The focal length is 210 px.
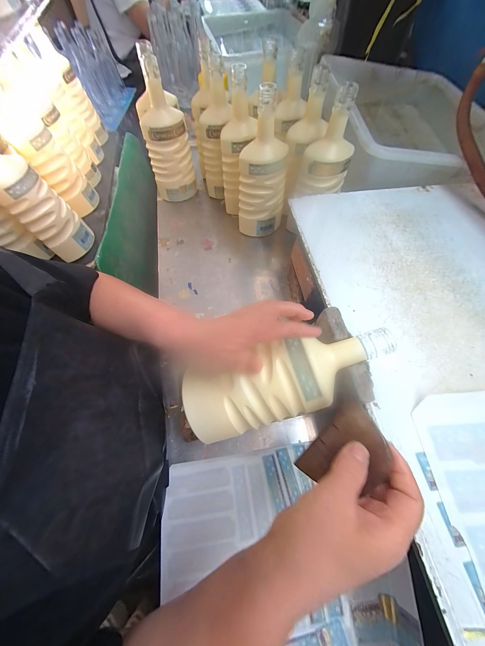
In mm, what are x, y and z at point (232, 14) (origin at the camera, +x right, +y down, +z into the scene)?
(-38, -1114, 774)

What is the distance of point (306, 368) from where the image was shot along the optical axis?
0.232 m

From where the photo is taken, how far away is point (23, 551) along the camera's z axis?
141mm

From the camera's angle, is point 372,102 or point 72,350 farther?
point 372,102

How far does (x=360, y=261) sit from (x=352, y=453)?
0.293m

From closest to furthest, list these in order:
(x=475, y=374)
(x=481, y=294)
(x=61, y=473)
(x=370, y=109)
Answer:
(x=61, y=473)
(x=475, y=374)
(x=481, y=294)
(x=370, y=109)

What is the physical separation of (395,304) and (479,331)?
11.1 cm

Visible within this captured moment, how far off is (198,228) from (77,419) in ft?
1.616

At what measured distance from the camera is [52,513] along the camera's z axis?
161 millimetres

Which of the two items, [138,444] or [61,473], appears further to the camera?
[138,444]

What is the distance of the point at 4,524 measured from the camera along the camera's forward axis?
0.140 metres

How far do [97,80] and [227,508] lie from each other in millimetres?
1440

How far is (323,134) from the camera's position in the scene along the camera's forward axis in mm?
397

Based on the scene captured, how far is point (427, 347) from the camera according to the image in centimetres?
28.5

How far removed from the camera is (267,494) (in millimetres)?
312

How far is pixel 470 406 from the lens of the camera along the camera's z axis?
0.809 feet

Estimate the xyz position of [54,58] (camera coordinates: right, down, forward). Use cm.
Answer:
(-44.8, -63.2, 51.0)

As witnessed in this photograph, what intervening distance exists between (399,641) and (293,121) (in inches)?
32.57

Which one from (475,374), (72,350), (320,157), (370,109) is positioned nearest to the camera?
(72,350)

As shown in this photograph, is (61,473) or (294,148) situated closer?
(61,473)

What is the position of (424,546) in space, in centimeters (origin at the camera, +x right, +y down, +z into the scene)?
(16.7, 20.6, 19.6)

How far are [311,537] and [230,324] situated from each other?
0.603 feet

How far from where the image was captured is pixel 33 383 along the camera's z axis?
0.187m
